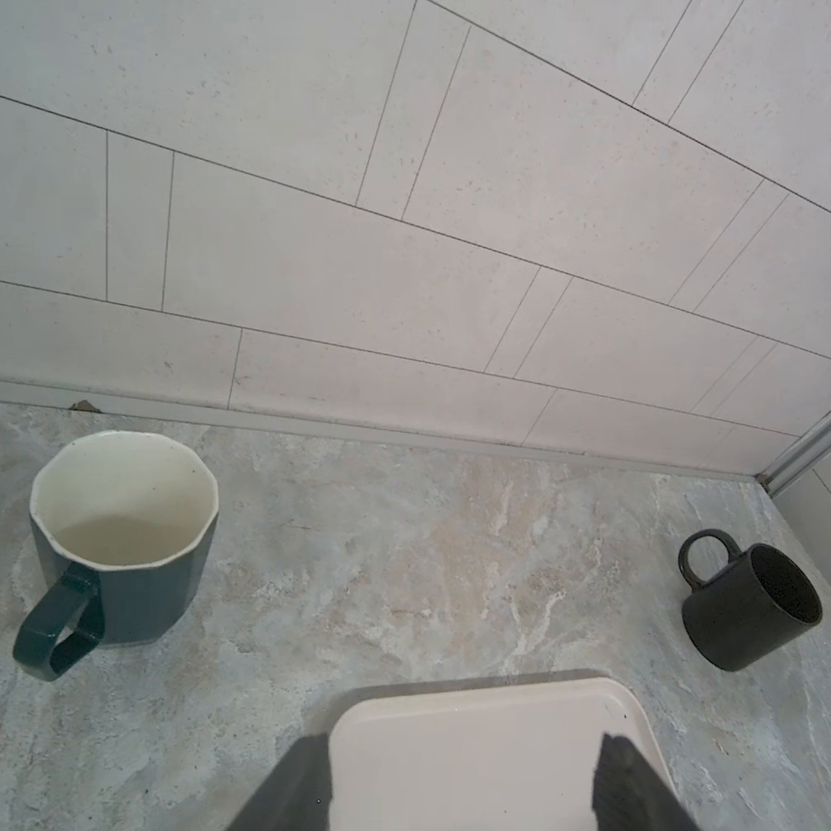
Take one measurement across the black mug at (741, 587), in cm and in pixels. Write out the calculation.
Actual size ~ 11.7 cm
Edge pixels: (684, 621), (789, 559)
Size in the image = sqrt((789 - 684)**2 + (621 - 559)**2) = 122 px
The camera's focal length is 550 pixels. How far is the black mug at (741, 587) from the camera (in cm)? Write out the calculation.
Distance = focal length * actual size / size in the image = 550 * 11.7 / 122 = 52.7 cm
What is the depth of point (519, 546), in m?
0.543
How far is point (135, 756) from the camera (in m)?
0.314
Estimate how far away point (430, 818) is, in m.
0.355
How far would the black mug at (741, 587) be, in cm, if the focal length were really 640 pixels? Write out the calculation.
Distance = focal length * actual size / size in the image = 640 * 11.7 / 122 = 61.4 cm
